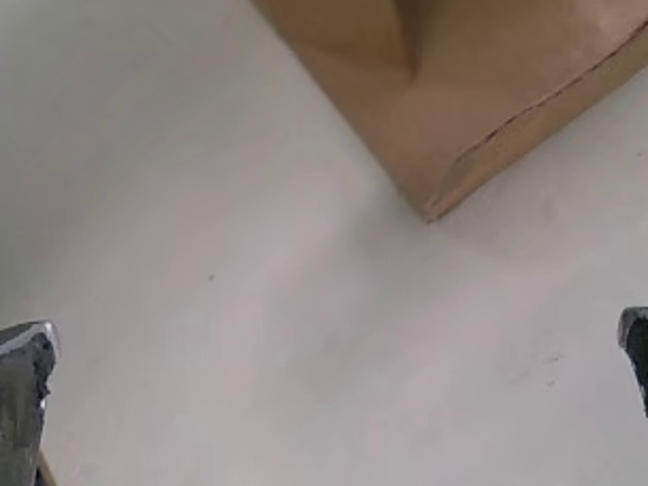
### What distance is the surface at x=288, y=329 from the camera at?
163 mm

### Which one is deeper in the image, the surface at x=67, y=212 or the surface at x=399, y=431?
the surface at x=67, y=212

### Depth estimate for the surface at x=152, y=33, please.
208 mm

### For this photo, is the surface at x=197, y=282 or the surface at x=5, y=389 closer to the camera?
the surface at x=5, y=389

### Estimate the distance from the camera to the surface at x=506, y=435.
140 mm

